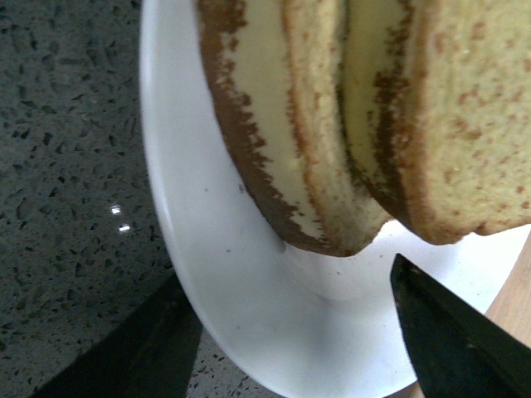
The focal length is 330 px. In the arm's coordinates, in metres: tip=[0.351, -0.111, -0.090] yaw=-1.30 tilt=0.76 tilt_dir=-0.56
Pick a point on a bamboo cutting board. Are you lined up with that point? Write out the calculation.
Bamboo cutting board: pixel (509, 311)
Spot straight below the gripper: (294, 273)
Gap right in the picture: about 0.205 m
Gap up in the picture: about -0.055 m
Picture right, in the arm's axes = (cos(yaw), sin(yaw)) = (cos(-1.30), sin(-1.30)) = (0.267, -0.964)
Picture up, in the arm's axes = (-sin(yaw), cos(yaw)) = (0.964, 0.267)
Move = gap right * picture right + gap up * picture up = 0.205 * (0.267, -0.964) + (-0.055) * (0.964, 0.267) = (0.002, -0.212) m
Goal = tip + move = (0.351, -0.111) + (0.002, -0.212) = (0.353, -0.323) m
Length of the move = sqrt(0.002^2 + (-0.212)^2) = 0.212 m
Lined up (within 0.02 m)? 0.212 >= 0.02, so no
